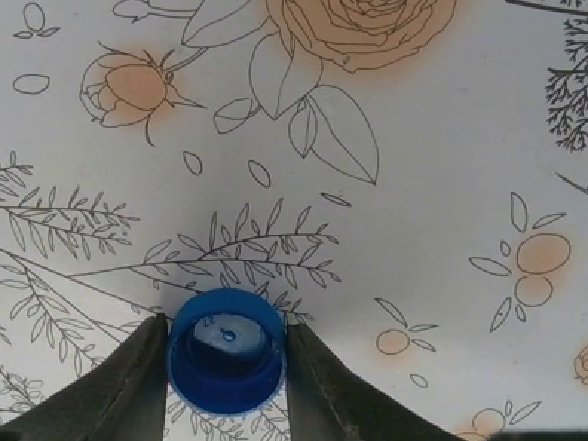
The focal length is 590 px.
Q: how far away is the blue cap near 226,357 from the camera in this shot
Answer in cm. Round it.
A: Roughly 14 cm
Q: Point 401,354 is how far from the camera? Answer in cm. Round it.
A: Roughly 16 cm
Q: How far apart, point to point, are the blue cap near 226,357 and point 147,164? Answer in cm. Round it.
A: Roughly 5 cm
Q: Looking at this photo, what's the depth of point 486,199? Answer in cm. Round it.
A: Roughly 14 cm
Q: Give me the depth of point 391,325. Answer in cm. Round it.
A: Roughly 15 cm
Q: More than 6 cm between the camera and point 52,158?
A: Yes
